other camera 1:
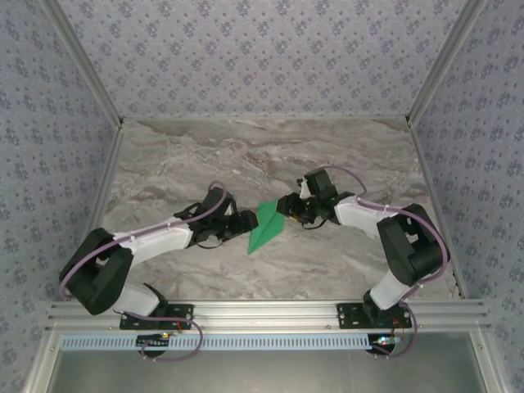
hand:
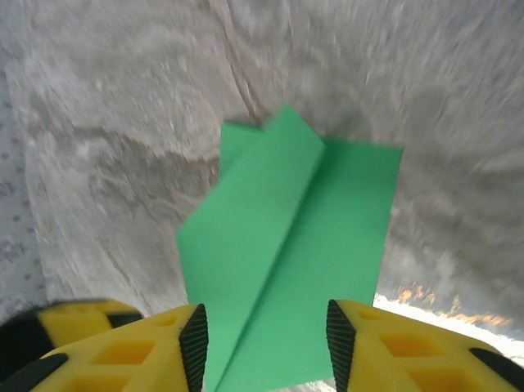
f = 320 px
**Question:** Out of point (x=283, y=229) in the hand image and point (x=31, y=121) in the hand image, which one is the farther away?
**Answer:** Point (x=31, y=121) in the hand image

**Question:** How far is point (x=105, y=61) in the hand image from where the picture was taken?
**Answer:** 253 millimetres

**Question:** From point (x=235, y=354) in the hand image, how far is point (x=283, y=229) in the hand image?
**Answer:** 95 millimetres

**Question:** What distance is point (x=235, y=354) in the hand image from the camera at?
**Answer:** 192 millimetres

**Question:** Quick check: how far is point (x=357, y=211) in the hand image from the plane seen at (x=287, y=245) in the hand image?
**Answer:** 41 millimetres

